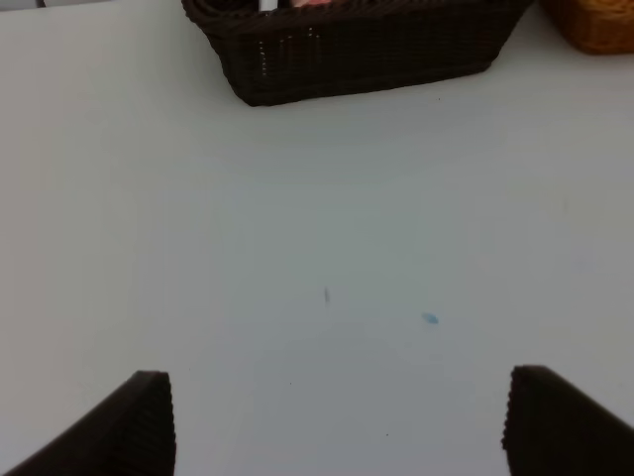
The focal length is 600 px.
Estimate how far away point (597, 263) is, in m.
0.446
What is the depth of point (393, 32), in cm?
48.4
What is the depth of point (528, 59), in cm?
59.4
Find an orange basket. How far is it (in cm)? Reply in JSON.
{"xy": [597, 25], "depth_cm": 53.5}
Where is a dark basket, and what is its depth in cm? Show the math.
Location: (344, 47)
Opposite edges: (217, 53), (498, 53)
Apparent size = 498 - 217 = 281 px
Physical size: about 24.8 cm
Depth = focal length * physical size / apparent size = 600 * 24.8 / 281 = 53.0 cm
